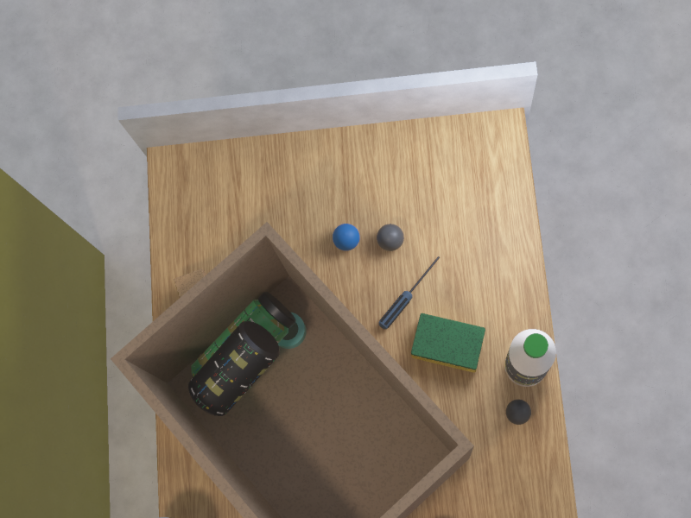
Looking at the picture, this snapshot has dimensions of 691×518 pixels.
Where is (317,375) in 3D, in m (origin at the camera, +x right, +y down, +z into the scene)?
(-0.040, 0.165, 1.529)

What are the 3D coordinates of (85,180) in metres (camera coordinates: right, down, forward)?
(-0.561, -0.170, 2.314)

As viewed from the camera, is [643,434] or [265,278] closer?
[265,278]

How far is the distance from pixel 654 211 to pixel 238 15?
0.992 meters

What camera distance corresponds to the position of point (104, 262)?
2260 mm

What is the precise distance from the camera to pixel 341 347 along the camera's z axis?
1536 millimetres

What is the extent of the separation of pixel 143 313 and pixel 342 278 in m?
0.787

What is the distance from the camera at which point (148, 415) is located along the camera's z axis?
2.174 metres

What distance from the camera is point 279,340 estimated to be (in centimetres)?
149.2

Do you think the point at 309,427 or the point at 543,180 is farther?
the point at 543,180

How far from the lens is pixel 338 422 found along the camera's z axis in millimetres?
1510

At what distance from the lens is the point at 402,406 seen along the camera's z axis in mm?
1508

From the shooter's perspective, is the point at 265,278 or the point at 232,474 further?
the point at 265,278

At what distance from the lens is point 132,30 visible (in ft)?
7.854

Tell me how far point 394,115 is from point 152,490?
0.977m

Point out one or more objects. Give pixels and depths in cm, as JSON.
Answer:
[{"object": "can", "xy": [233, 369], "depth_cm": 138.9}, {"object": "ball", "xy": [389, 237], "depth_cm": 153.3}, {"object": "screwdriver", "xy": [400, 304], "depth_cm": 153.1}, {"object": "sponge", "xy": [447, 343], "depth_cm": 149.5}]

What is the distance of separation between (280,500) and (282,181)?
0.467 m

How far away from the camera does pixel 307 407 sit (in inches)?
59.81
